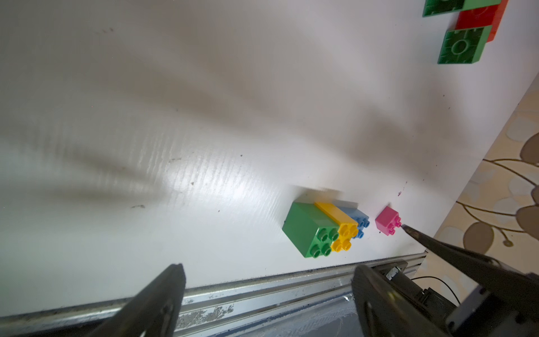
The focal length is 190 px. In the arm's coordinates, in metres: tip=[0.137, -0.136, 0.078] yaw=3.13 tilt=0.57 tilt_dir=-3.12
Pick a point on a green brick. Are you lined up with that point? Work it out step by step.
Green brick: at (309, 228)
Spot straight below the gripper: (222, 204)
Gap right in the image: about 0.065 m
Gap up in the image: about -0.030 m
Image right, in the arm's axes = (cos(yaw), sin(yaw)) = (cos(3.13), sin(3.13)) = (-1.000, 0.012)
Image up, in the arm's axes = (-sin(yaw), cos(yaw)) = (-0.012, -1.000)
Move = gap right * image right + gap up * image up = 0.065 * (-1.000, 0.012) + (-0.030) * (-0.012, -1.000) = (-0.065, 0.031) m
Target = tip + move = (0.137, -0.136) + (-0.065, 0.031) = (0.072, -0.105) m
Distance to move = sqrt((-0.065)^2 + 0.031^2) = 0.072 m
Lined up (within 0.02 m)? 0.072 >= 0.02, so no
